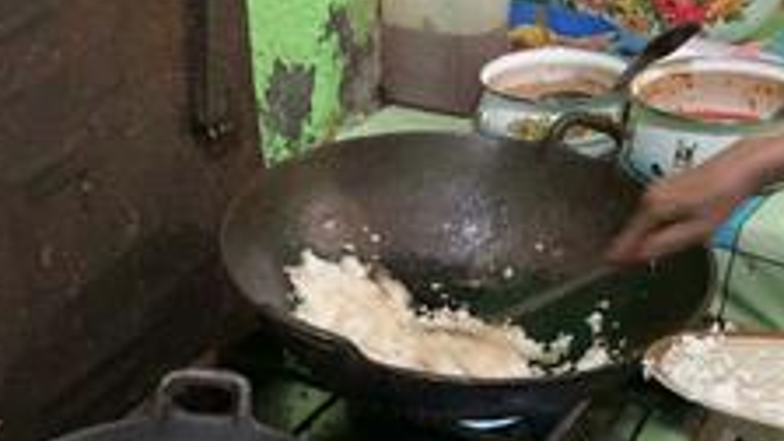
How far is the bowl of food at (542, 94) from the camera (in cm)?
156.2
